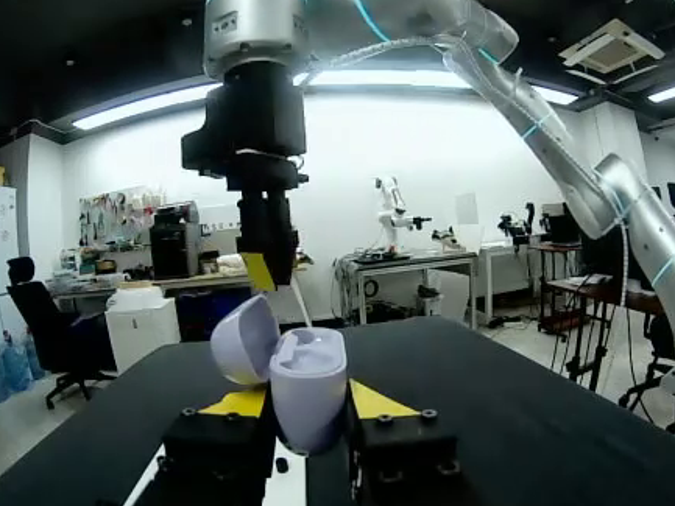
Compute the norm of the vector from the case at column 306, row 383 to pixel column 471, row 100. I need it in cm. 404.4
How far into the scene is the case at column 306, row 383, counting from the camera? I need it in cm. 9.4
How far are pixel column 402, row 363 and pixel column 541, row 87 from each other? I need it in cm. 391.8
